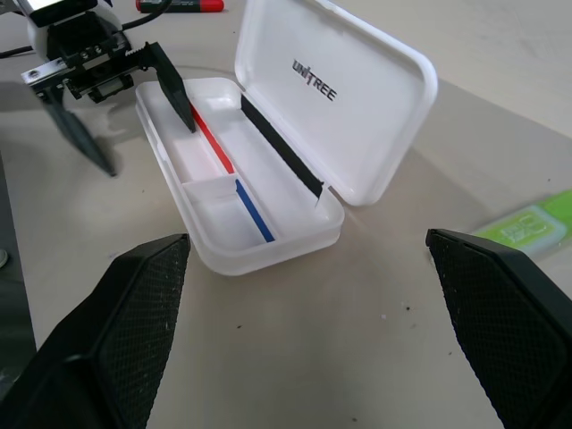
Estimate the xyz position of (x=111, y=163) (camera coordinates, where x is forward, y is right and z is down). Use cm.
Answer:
(26.4, -12.8, -3.7)

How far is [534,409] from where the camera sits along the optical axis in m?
0.061

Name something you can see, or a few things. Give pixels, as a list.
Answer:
- beige table [375, 296]

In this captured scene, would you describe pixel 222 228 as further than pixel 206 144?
No

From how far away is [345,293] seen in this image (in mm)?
190

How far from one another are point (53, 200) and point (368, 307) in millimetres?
216

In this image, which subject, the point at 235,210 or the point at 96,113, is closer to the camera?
the point at 235,210

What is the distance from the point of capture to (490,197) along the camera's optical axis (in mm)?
244

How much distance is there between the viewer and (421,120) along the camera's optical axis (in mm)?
170

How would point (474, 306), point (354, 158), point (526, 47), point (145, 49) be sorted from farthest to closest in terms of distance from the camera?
1. point (526, 47)
2. point (145, 49)
3. point (354, 158)
4. point (474, 306)

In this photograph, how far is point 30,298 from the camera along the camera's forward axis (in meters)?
0.188

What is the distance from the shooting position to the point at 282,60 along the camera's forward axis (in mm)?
257

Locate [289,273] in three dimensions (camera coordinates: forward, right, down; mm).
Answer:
(199, 4, 33)

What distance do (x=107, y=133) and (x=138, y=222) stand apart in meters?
0.108

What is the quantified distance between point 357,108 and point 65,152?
223 millimetres

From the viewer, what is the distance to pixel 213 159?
26.8 centimetres

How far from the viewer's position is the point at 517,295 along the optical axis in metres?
0.065

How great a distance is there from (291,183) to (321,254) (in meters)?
0.061
